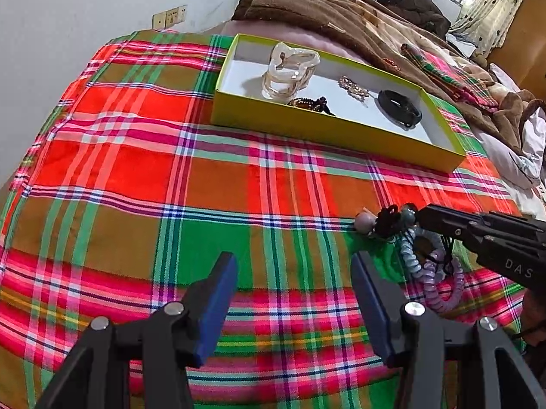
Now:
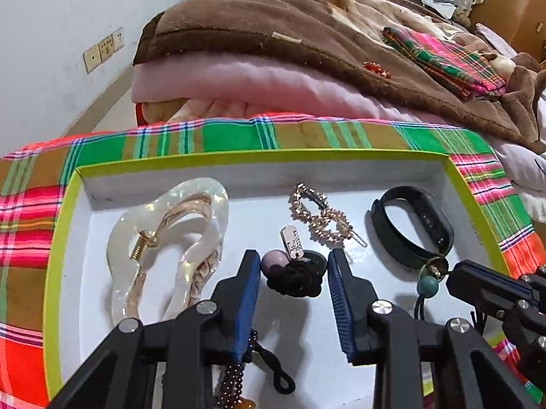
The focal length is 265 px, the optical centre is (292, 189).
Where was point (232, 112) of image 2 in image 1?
hidden
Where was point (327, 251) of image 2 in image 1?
[355, 100]
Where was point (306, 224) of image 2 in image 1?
[345, 89]
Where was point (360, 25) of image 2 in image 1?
[385, 38]
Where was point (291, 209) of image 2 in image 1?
[339, 84]
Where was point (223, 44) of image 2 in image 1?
[297, 22]
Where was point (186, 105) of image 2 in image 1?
hidden
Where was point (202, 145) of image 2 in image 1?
hidden
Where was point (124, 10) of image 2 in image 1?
out of view
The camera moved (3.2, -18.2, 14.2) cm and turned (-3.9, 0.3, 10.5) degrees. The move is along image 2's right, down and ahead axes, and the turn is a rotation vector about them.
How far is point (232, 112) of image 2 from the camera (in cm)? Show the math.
Same point in image 1: hidden, so can't triangulate
Depth by eye ~ 34.7 cm
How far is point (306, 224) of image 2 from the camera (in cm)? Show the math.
Same point in image 1: (345, 89)
Lens distortion: too large to triangulate
Depth by eye ~ 16.8 cm
